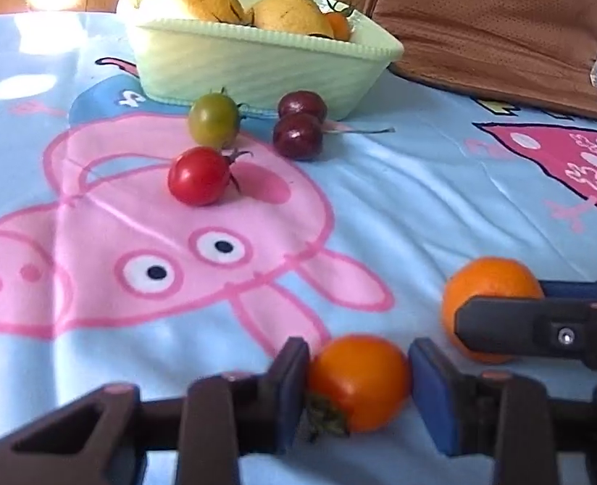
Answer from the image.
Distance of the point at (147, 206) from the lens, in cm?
22.0 centimetres
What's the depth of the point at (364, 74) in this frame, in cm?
30.6 centimetres
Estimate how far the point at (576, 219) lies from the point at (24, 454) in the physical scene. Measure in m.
0.315 metres
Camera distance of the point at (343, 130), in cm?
31.9 centimetres
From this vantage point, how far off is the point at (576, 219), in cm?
30.0 centimetres
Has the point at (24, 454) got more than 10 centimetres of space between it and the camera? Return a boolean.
false
